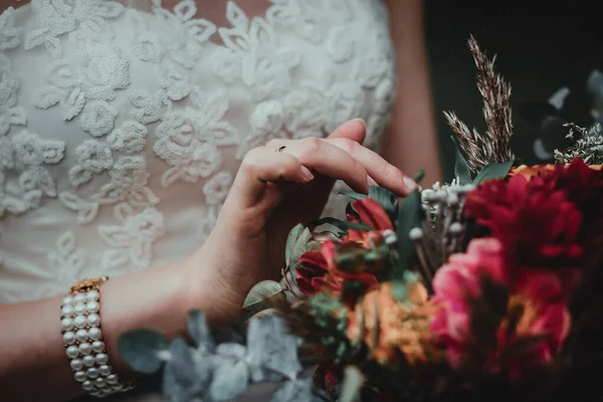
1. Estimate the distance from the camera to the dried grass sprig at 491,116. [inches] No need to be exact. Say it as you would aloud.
fifteen inches
